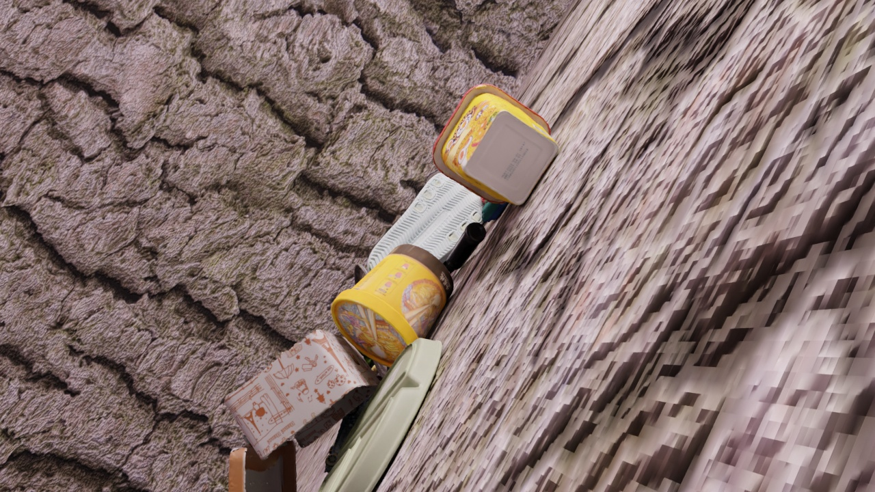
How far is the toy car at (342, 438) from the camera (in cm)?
83.3
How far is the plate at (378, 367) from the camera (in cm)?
93.4
